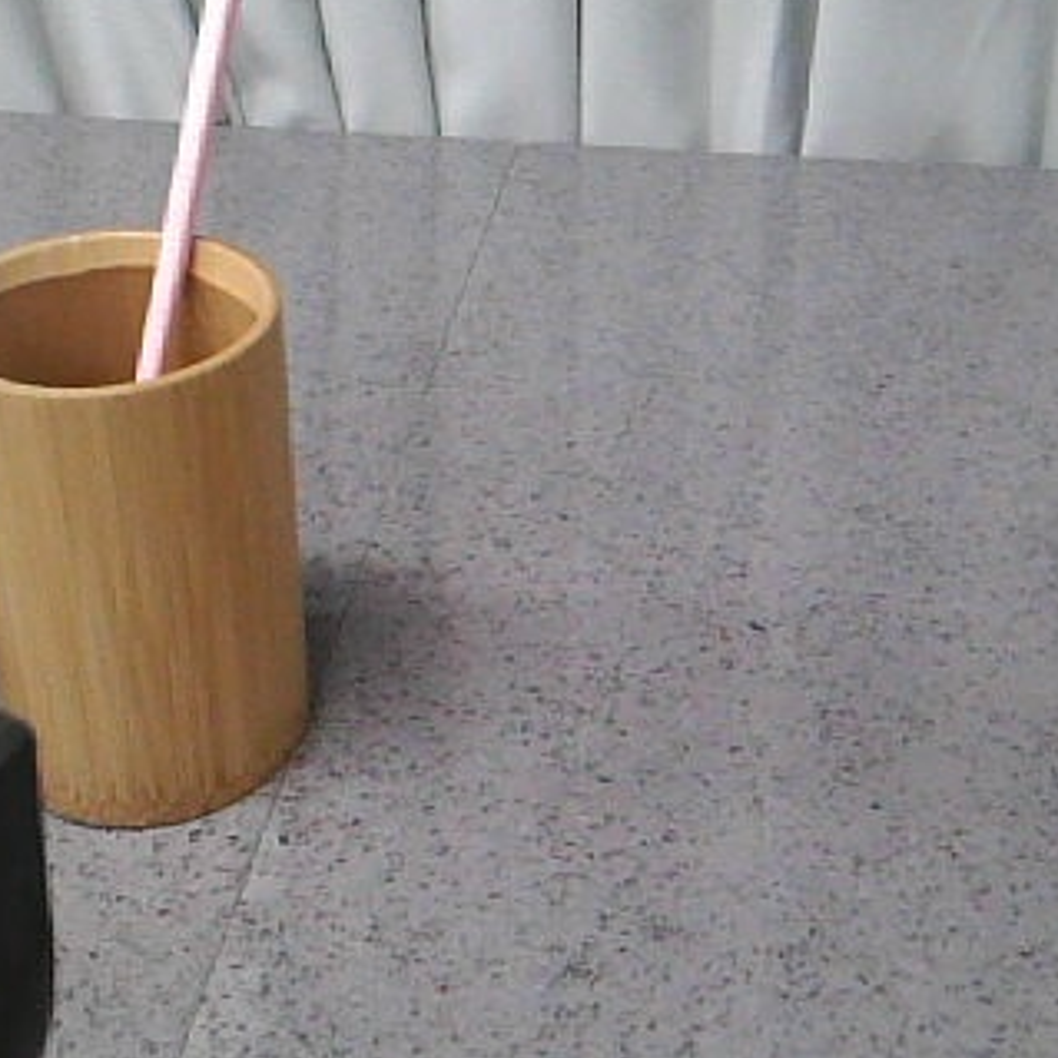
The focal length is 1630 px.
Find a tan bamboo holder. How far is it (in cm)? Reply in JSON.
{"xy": [131, 509], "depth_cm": 36.9}
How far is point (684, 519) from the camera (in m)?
0.533
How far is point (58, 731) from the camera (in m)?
0.405
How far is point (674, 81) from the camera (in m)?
0.791
